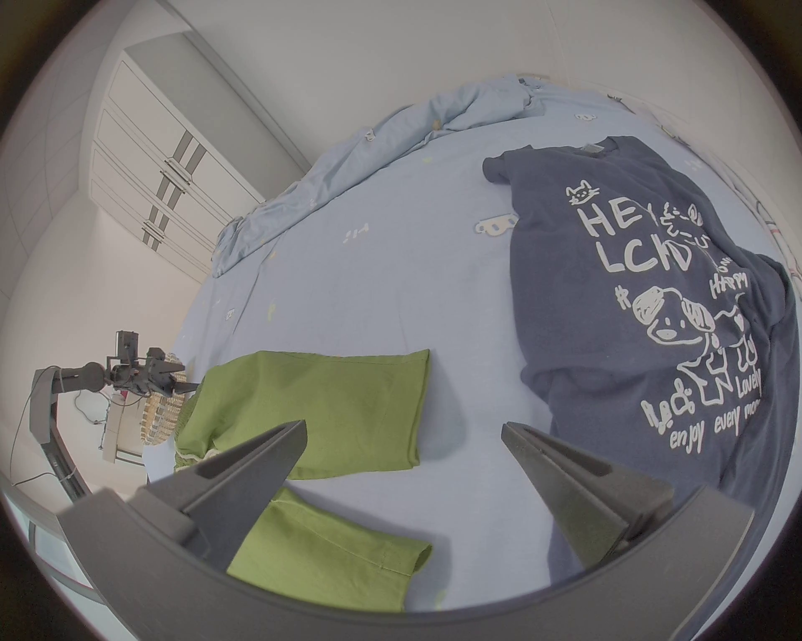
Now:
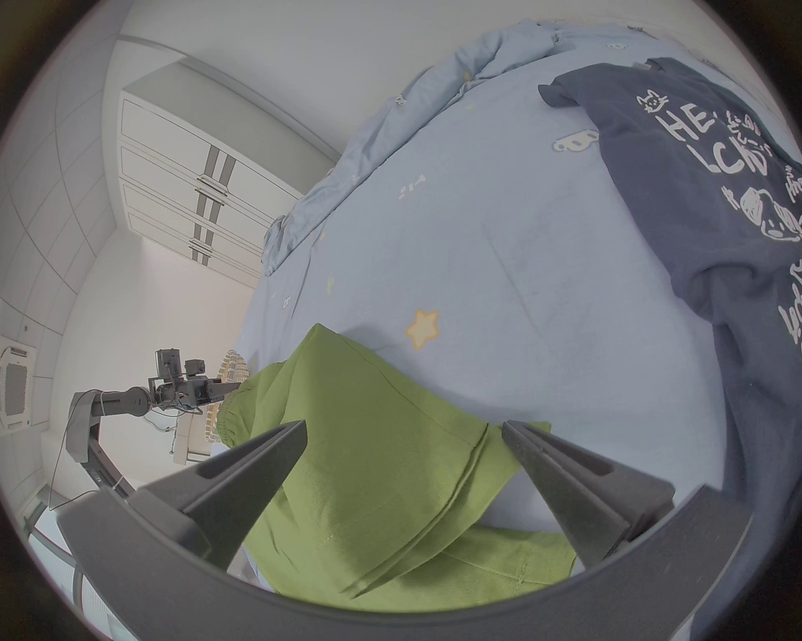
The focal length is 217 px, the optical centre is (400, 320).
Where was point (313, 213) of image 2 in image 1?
[269, 226]
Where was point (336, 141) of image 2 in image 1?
[308, 151]
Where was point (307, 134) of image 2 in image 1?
[282, 137]
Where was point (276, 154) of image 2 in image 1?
[247, 153]
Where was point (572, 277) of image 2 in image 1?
[449, 352]
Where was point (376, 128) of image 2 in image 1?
[342, 158]
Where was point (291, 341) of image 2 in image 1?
[230, 356]
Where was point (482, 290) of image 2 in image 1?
[384, 349]
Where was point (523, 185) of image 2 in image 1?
[438, 260]
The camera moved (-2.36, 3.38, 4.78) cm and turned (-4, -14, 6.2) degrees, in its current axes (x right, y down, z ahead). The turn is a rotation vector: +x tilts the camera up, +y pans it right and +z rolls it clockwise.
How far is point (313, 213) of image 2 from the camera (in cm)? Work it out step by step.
Same point in image 1: (269, 226)
Lens distortion: too large to triangulate
Depth ≈ 62.4 cm
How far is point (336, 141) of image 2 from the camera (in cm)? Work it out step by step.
Same point in image 1: (308, 151)
Lens distortion: too large to triangulate
Depth ≈ 119.6 cm
